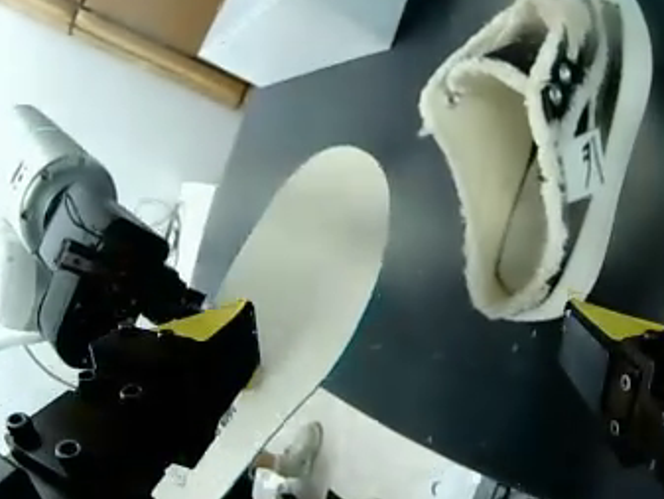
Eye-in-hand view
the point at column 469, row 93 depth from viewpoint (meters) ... 0.22
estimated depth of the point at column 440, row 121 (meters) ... 0.22
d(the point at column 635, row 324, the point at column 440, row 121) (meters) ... 0.17
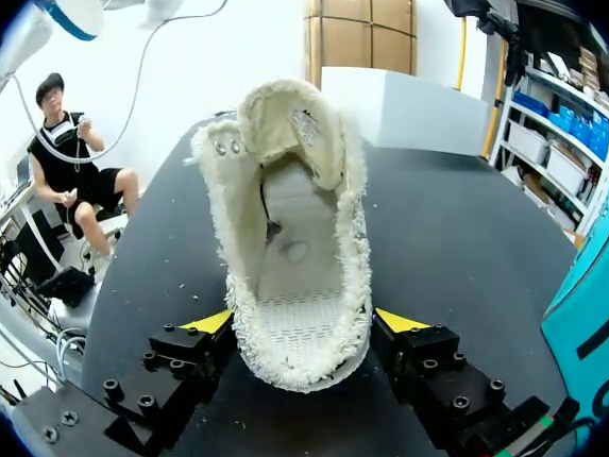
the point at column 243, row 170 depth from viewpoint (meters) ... 0.13
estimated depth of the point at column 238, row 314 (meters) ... 0.09
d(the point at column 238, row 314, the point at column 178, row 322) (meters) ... 0.07
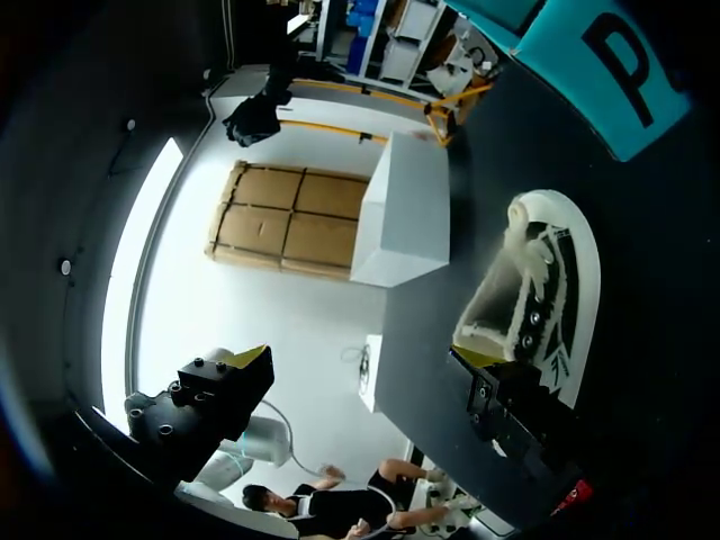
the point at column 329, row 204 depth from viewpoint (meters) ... 1.65
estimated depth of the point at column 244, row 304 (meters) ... 1.52
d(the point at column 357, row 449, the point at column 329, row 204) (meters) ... 1.85
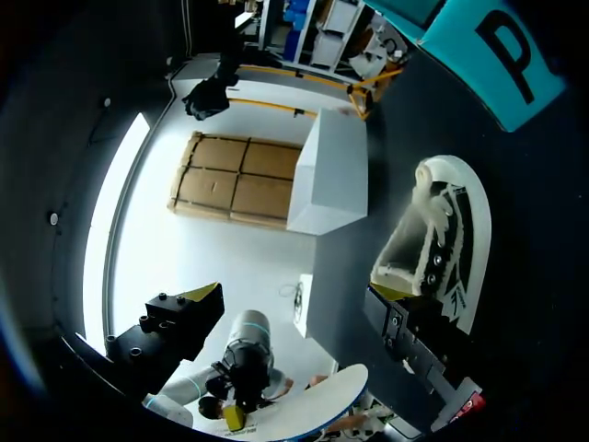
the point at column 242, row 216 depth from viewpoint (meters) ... 1.52
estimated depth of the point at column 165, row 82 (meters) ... 1.62
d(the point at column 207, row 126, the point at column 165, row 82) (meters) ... 1.06
